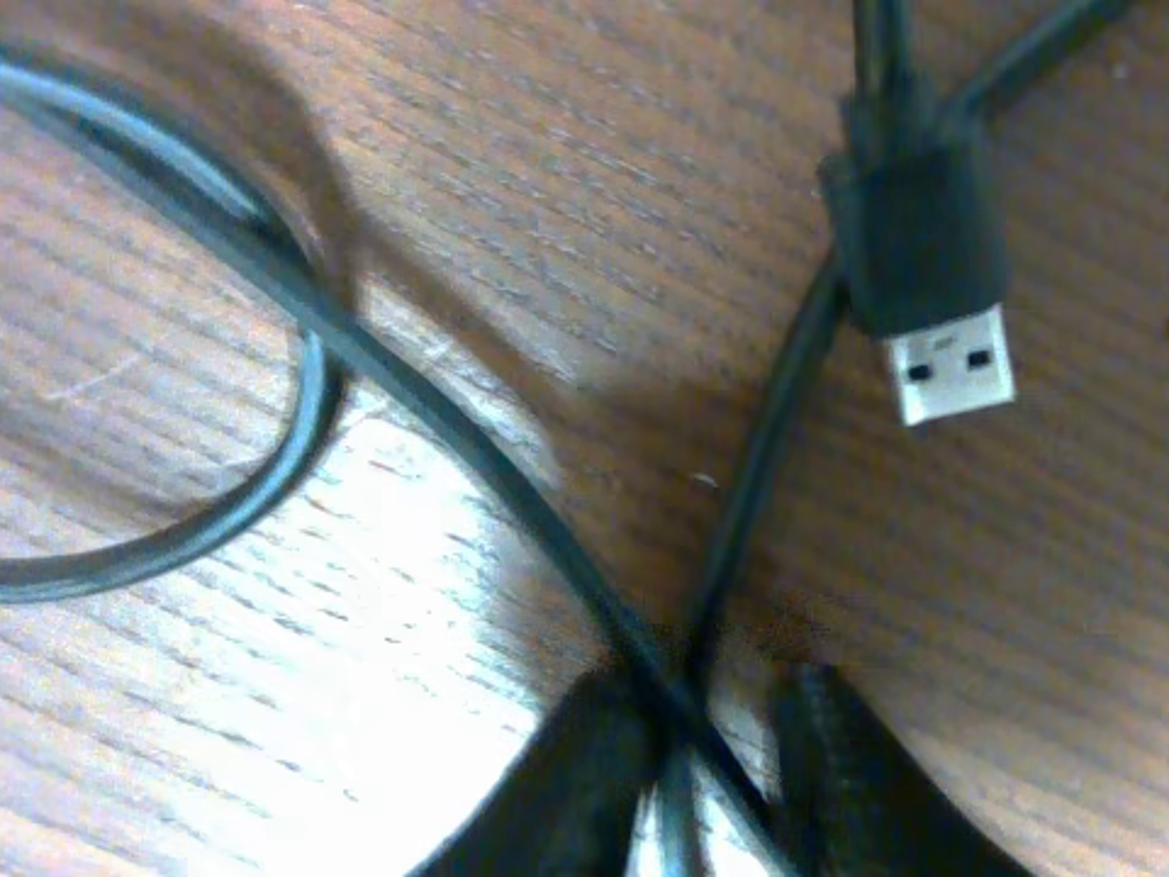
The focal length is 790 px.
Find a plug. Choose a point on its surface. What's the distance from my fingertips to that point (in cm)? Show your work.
Where the fingertips would meet: pixel (691, 719), depth ≈ 9.5 cm
Plug: pixel (907, 183), depth ≈ 7.5 cm
Forward = object depth − fingertip depth = 7.5 − 9.5 = -2.0 cm
Right of the fingertips ≈ 2.1 cm
Down from the fingertips ≈ -5.8 cm
Straight-line distance = √(forward² + right² + down²) = √((-2.0)² + 2.1² + (-5.8)²) = 6.5 cm
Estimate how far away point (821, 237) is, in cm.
8.4
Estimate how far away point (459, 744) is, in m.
0.095
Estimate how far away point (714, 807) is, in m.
0.095
